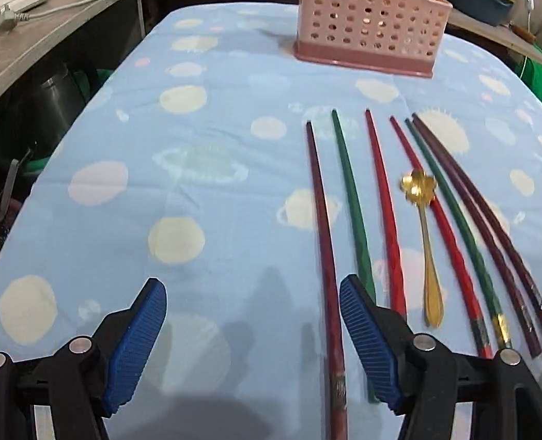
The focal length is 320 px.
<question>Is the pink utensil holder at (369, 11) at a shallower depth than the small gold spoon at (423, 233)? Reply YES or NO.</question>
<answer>NO.</answer>
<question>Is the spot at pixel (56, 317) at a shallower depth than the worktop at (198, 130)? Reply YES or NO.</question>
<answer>YES.</answer>
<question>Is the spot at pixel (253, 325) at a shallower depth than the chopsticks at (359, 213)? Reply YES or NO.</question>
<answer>YES.</answer>
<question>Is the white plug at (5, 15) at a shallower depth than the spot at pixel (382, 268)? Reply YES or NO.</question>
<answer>NO.</answer>
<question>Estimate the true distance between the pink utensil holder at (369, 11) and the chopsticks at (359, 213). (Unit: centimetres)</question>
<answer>Approx. 24.2 centimetres.</answer>
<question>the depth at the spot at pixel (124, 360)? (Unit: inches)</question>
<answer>Approx. 2.9 inches.</answer>
